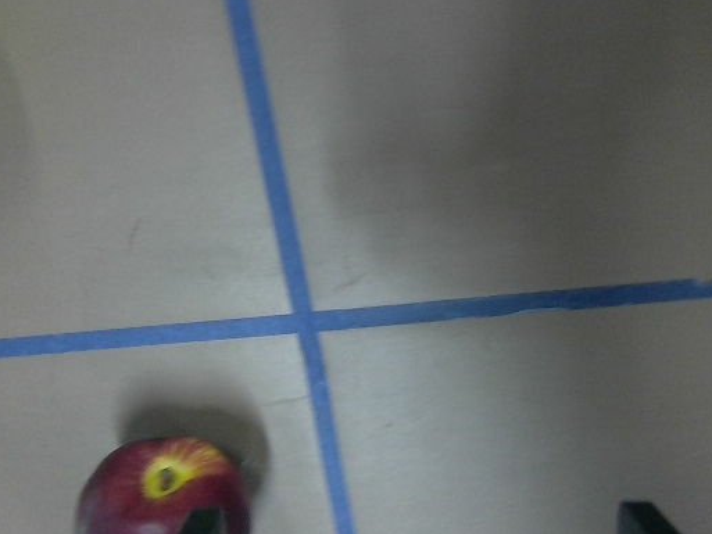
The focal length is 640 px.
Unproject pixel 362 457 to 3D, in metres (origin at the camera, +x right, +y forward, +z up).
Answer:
(0.003, 0.317, -0.094)

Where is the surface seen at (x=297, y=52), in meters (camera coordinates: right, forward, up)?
(-0.023, 0.262, 0.086)

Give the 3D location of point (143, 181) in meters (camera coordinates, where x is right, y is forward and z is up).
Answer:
(-0.092, 0.282, 0.037)

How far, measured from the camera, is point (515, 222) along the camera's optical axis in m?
0.275

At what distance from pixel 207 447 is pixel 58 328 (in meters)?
0.092

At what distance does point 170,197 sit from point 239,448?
129 mm

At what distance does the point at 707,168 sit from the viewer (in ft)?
0.861

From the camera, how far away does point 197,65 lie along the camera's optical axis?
0.266 m

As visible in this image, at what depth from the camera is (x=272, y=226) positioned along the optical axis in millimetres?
284

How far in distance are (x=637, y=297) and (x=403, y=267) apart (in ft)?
0.341

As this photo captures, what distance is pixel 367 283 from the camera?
28.9cm

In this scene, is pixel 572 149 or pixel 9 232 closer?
pixel 572 149

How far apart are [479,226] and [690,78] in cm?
10.0

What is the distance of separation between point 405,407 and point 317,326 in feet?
0.192

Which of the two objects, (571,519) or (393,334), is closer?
(393,334)

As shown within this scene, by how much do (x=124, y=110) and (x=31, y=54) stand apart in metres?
0.043

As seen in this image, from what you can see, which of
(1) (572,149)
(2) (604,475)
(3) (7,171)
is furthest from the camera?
(2) (604,475)

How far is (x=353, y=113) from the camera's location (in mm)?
267

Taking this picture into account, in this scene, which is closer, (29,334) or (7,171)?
(7,171)

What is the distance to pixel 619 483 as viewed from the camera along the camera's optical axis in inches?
12.20

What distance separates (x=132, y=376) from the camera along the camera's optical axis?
31.3 cm

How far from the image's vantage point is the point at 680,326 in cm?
28.4

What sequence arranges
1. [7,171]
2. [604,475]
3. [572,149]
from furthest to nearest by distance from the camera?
[604,475]
[7,171]
[572,149]
